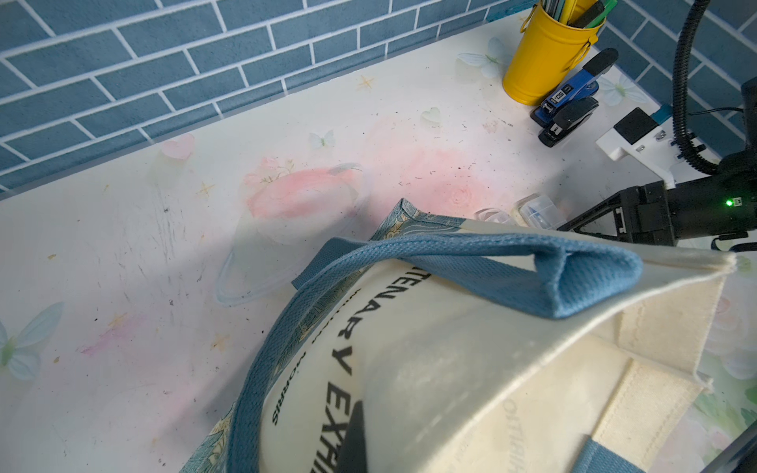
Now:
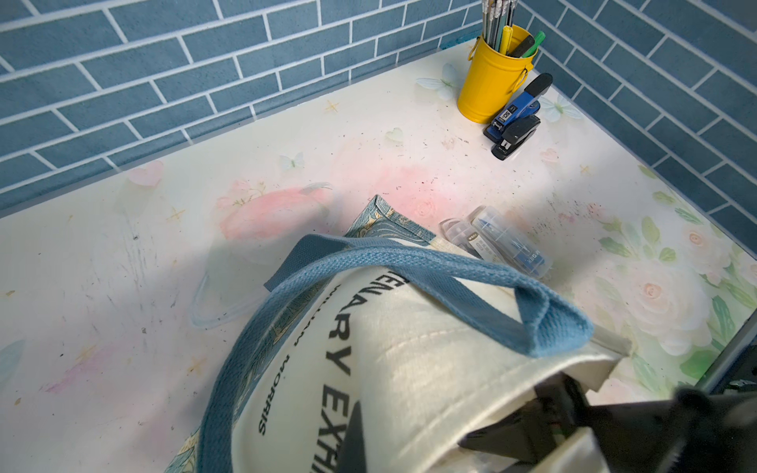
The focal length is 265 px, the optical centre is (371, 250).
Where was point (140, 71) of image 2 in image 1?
[175, 39]
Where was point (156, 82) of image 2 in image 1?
[190, 51]
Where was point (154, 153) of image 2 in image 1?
[186, 126]
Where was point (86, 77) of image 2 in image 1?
[123, 45]
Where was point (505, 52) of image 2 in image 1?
[566, 22]
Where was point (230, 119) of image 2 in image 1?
[261, 94]
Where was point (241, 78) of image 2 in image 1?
[274, 49]
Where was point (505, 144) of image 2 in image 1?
[555, 129]
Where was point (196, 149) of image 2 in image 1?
[226, 123]
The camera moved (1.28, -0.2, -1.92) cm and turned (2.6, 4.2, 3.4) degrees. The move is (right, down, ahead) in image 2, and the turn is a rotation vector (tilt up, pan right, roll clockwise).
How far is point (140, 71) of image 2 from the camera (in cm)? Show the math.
In image 1: (175, 39)
Lens distortion: small, but non-square pixels can throw off triangulation
Depth by eye: about 37.6 cm
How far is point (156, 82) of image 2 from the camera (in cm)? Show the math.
In image 1: (190, 51)
Lens distortion: small, but non-square pixels can throw off triangulation
Depth by eye: about 39.4 cm
